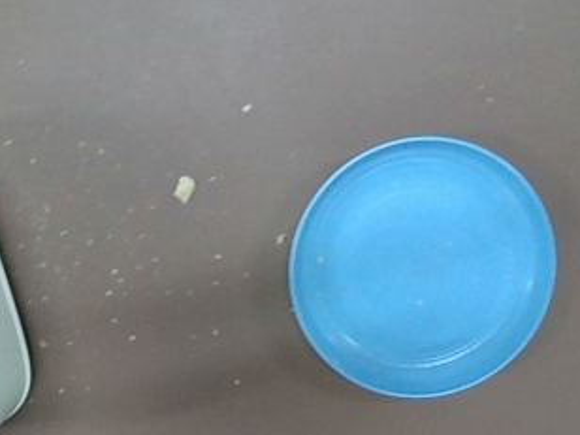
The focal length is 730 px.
Prompt: How far away from the viewer does the spot at pixel <140, 368> sit? Use m. Return JSON.
Response: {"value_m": 0.569}

Prompt: camera to the spot at pixel <526, 208> distance pls
Use m. Return JSON.
Response: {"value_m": 0.544}

Prompt: What's the distance from my viewpoint to the spot at pixel <356, 351>? Use m. Return JSON.
Response: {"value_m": 0.563}

Prompt: What distance is the spot at pixel <176, 57> from the camera at? Use m. Return JSON.
Response: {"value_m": 0.537}

Prompt: I want to know how far the spot at pixel <319, 32> is from the camera. Use m. Return JSON.
Response: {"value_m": 0.537}

